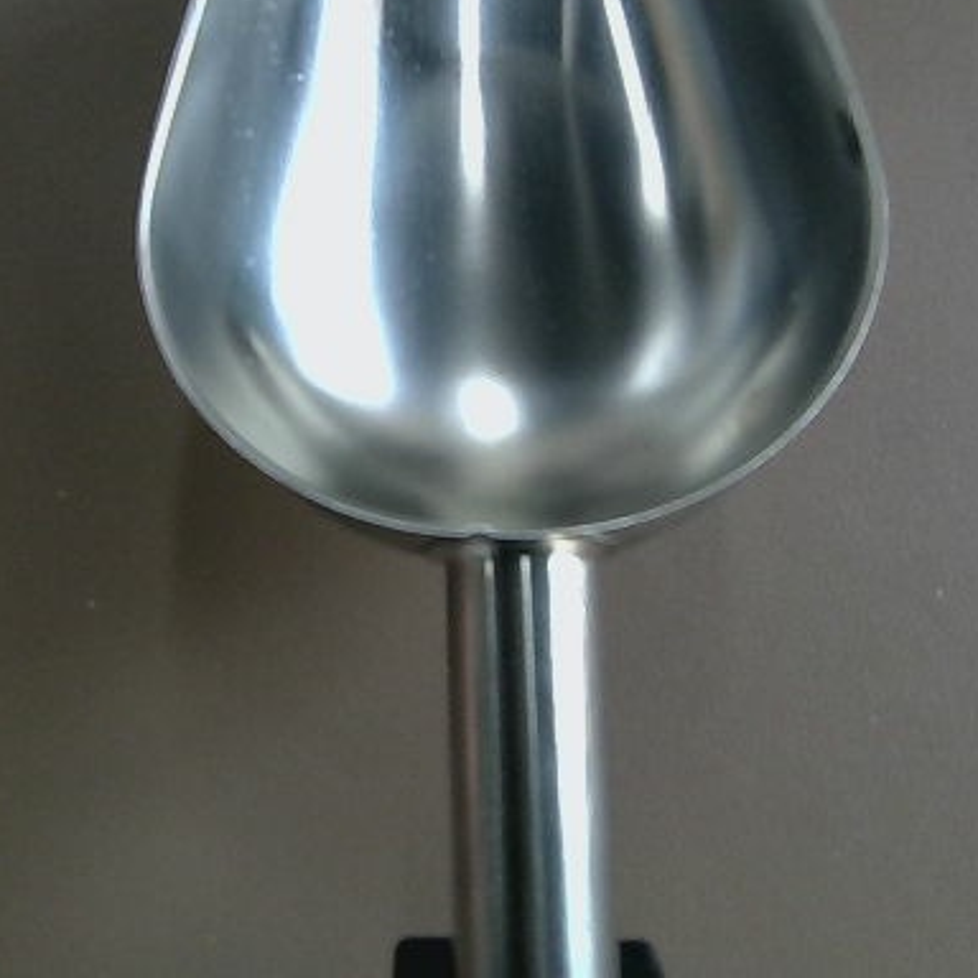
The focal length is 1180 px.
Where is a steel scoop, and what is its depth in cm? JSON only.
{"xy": [513, 220], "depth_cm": 15.3}
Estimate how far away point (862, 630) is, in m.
0.206
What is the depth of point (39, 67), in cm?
23.0
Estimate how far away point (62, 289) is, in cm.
22.2
